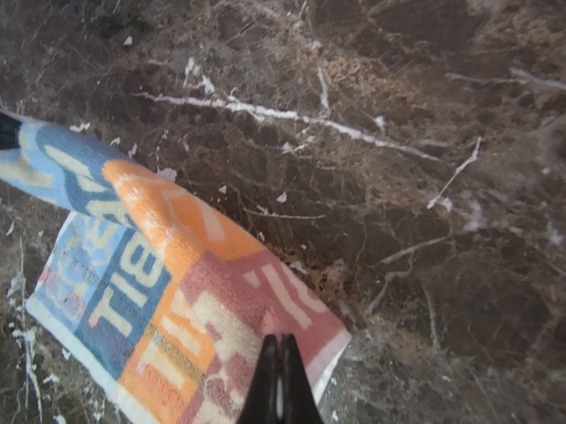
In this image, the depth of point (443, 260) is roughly 6.3 in.
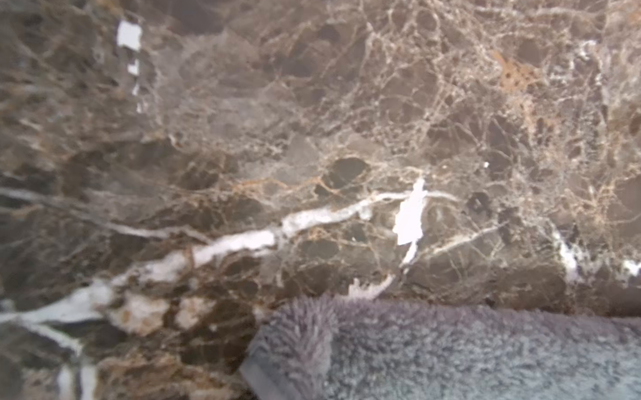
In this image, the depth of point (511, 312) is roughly 5.0 in.
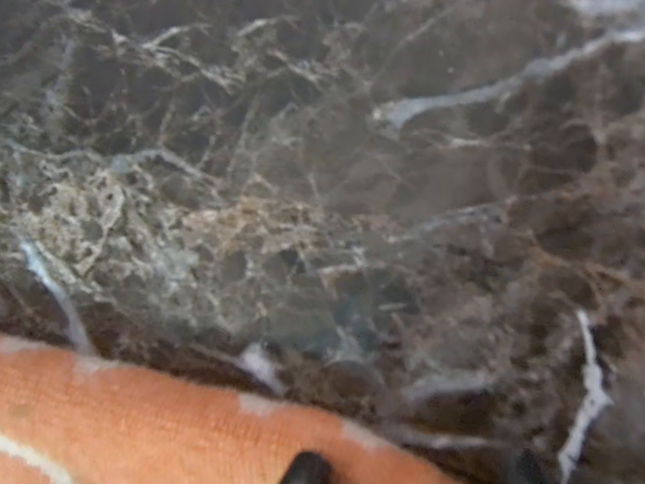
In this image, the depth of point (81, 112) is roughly 5.0 in.
